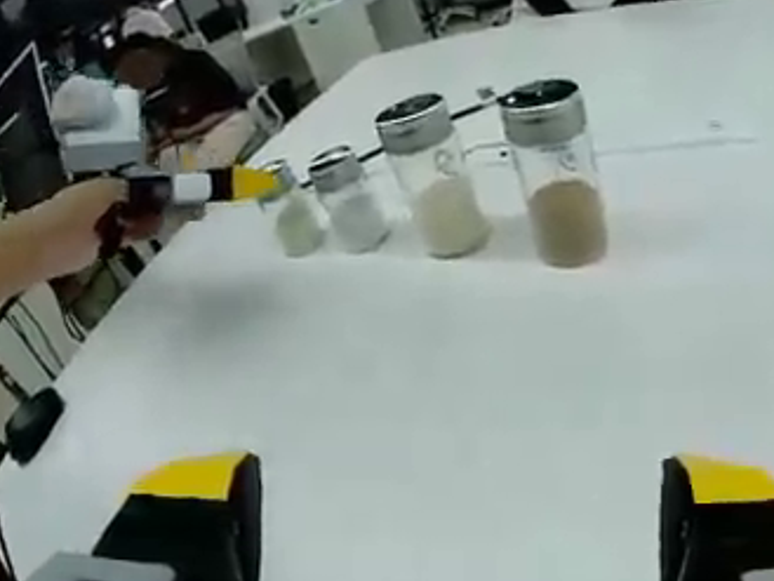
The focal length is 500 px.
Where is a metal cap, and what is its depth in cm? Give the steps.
Position in the image: (546, 109)
Endpoints: (502, 112), (584, 112)
Size in the image = 584 - 502 = 82 px
Actual size ≈ 5.1 cm
Depth = focal length * actual size / size in the image = 500 * 5.1 / 82 = 31.1 cm
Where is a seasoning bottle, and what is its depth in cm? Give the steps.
Position in the image: (422, 144)
Endpoints: (403, 188), (465, 165)
Size in the image = sqrt((465 - 403)^2 + (188 - 165)^2) = 66 px
Actual size ≈ 4.9 cm
Depth = focal length * actual size / size in the image = 500 * 4.9 / 66 = 37.1 cm
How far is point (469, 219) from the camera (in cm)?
38.7
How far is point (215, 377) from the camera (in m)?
0.367
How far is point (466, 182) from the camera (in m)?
0.379
